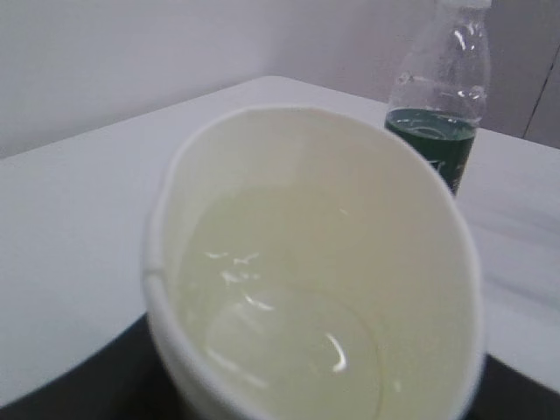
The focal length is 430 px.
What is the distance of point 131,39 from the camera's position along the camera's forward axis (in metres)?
0.410

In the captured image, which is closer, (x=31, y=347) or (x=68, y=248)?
(x=31, y=347)

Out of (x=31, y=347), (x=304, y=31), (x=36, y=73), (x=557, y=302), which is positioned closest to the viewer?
(x=31, y=347)

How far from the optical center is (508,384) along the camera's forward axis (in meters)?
0.070

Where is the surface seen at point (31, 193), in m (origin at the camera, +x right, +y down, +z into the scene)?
(-0.175, -0.001, 0.306)

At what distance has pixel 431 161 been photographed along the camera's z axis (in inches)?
10.55

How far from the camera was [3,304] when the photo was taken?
21.8cm

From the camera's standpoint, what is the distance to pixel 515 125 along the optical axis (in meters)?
1.677

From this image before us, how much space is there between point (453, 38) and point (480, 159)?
0.216 metres

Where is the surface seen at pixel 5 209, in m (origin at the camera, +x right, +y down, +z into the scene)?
(-0.182, 0.009, 0.288)

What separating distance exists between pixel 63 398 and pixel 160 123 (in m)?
0.402

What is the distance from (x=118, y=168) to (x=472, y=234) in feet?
0.912

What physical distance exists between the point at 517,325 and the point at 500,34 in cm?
162.6

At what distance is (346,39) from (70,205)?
2.025ft

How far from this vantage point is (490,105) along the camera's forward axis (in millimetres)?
1697

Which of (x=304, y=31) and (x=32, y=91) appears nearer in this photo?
(x=32, y=91)

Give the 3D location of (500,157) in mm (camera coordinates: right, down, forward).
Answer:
(226, -40, 445)

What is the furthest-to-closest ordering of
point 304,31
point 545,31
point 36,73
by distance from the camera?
point 545,31 > point 304,31 > point 36,73

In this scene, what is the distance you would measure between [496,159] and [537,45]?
1.379 metres

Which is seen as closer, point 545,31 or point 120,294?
point 120,294

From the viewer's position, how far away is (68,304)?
22.2cm

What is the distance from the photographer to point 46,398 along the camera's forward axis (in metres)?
0.063

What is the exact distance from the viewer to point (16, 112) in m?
0.347
